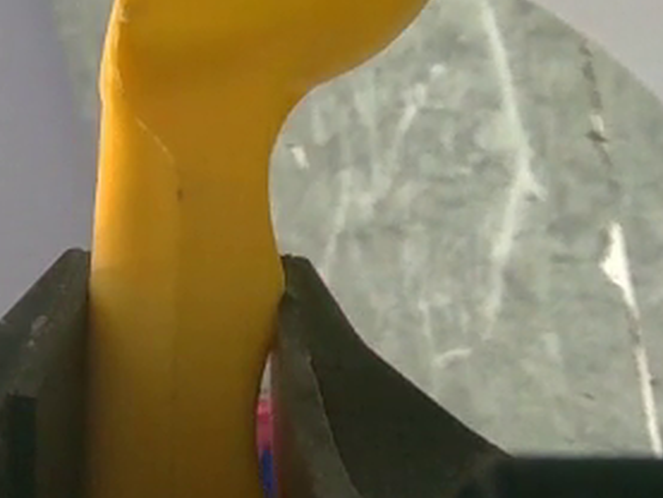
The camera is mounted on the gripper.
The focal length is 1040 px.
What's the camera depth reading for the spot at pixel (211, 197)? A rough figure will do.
12 cm
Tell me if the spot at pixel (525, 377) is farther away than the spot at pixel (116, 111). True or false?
true
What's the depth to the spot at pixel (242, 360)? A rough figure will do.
12 cm
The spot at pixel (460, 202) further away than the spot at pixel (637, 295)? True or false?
true
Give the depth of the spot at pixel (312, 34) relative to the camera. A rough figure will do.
13 cm
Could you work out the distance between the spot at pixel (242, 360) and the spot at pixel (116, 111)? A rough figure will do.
3 cm
